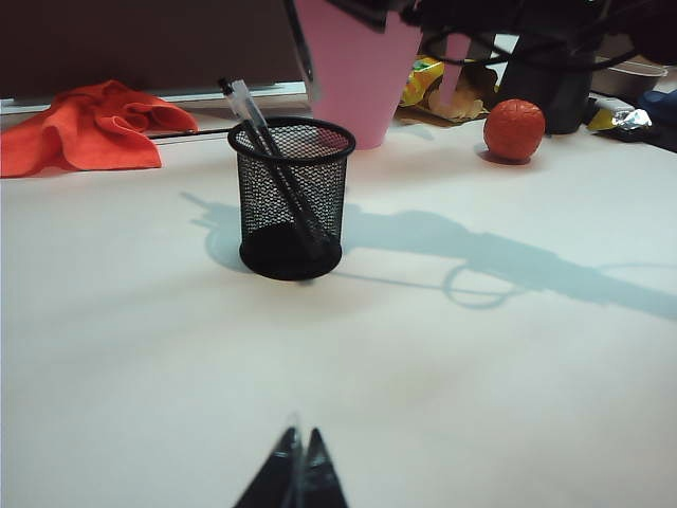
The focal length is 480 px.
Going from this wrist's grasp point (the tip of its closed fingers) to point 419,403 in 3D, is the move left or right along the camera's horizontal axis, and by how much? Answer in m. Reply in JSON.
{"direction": "right", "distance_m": 0.050}

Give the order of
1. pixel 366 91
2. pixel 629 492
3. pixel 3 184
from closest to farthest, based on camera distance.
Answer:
1. pixel 629 492
2. pixel 3 184
3. pixel 366 91

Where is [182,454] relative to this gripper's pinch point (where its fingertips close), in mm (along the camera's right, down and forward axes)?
(-71, 59, 140)

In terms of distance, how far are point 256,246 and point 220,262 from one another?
0.116 ft

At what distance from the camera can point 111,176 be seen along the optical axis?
0.48 metres

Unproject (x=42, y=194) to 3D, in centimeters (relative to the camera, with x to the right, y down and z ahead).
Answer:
(-27.5, -5.5, 43.6)

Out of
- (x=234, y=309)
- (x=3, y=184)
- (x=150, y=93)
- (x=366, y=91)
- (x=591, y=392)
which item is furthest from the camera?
(x=150, y=93)

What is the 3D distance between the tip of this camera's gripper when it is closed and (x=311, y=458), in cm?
15.6

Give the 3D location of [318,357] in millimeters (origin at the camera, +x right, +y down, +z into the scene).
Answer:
(-18, 63, 296)

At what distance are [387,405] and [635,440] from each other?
0.14 metres

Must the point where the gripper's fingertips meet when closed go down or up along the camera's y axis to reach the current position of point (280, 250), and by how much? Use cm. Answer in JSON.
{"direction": "up", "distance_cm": 4.2}

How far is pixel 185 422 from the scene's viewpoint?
9.81 inches

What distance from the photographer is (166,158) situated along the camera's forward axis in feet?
1.72

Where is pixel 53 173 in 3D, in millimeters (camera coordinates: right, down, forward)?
(-288, -80, 473)

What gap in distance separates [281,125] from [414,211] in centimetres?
16.2

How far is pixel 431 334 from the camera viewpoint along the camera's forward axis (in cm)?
32.1

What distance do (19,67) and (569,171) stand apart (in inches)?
26.31

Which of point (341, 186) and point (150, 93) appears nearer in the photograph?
point (341, 186)

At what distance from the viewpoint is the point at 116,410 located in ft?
0.83

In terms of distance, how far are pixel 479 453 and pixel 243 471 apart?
119 mm

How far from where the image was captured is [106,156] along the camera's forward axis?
50.3 cm

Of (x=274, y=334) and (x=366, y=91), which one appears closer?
(x=274, y=334)

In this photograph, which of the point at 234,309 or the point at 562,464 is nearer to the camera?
the point at 562,464

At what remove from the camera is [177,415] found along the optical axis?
25.3 cm

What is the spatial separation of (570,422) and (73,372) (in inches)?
11.02

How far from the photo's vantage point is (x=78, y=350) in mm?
285

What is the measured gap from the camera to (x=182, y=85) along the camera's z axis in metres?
0.66
